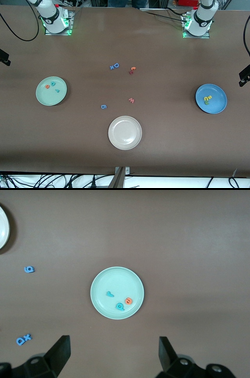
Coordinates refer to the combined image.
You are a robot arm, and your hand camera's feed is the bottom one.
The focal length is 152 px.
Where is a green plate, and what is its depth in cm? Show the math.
Position in the image: (101, 303)
Edges: (90, 293), (144, 293)
Span in pixels = 144 - 90 = 54 px
Actual span ≈ 20.1 cm
Distance from the camera = focal length · actual span / span in pixels = 152 · 20.1 / 54 = 56.6 cm
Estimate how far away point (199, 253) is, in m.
0.560
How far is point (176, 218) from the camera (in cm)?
54.5
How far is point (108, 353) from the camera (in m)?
0.621
